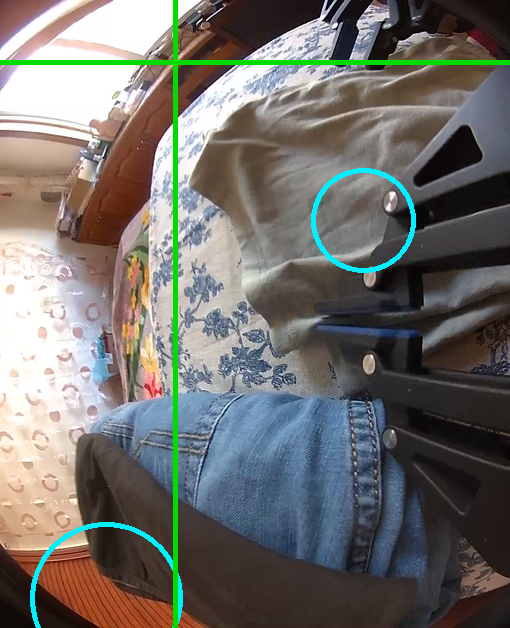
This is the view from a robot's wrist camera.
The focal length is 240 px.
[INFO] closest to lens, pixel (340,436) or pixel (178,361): Pixel (340,436)
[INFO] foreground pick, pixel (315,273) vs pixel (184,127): Pixel (315,273)
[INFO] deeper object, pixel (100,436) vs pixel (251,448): Pixel (100,436)
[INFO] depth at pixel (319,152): 12.7 cm
